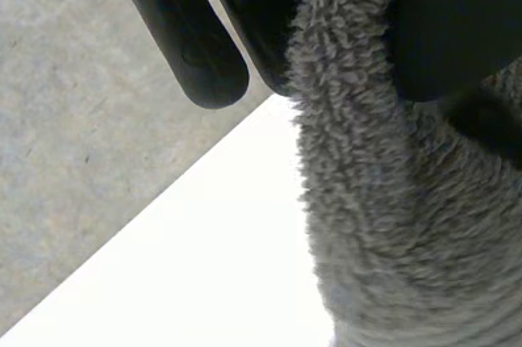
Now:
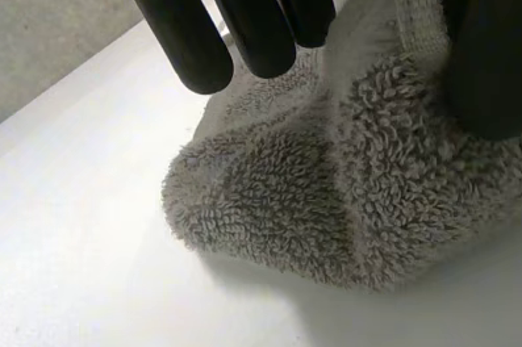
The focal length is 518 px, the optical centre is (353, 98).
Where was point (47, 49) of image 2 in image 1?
[21, 282]
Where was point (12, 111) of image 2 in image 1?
out of view
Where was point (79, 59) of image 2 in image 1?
[51, 286]
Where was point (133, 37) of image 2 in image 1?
[102, 262]
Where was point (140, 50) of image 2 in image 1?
[109, 280]
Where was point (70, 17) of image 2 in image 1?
[42, 249]
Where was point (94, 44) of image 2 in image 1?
[64, 269]
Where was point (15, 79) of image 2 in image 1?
out of view
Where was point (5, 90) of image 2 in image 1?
out of view
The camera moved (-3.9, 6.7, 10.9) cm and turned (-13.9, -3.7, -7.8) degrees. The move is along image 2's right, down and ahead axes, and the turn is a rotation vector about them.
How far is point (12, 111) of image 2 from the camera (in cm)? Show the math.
In image 1: out of view, so can't triangulate
Depth ≈ 58.6 cm
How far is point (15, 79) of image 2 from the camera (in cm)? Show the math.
In image 1: out of view, so can't triangulate
Depth ≈ 57.8 cm
